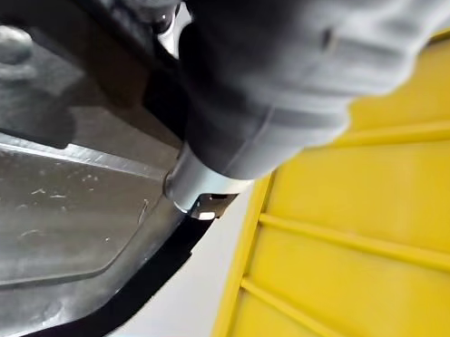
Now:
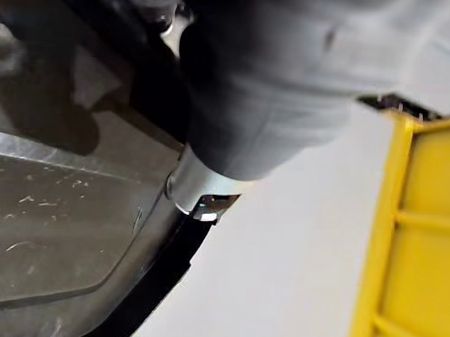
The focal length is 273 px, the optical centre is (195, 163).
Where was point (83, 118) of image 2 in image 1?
moved
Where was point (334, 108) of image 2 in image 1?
on the gripper
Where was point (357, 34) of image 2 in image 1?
on the gripper
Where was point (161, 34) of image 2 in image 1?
on the gripper
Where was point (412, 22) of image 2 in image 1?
on the gripper
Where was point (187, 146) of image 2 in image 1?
on the gripper
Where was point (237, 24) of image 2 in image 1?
on the gripper
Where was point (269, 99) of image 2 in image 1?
on the gripper
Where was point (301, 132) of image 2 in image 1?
on the gripper
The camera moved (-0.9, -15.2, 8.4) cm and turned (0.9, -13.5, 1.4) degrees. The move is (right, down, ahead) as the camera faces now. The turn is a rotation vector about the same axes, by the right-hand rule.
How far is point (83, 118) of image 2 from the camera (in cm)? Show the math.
In image 1: it moved, so can't triangulate
Depth by eye ≈ 11.3 cm
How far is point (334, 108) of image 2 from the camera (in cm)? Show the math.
In image 1: it moves with the camera, so can't triangulate
Depth by eye ≈ 7.5 cm
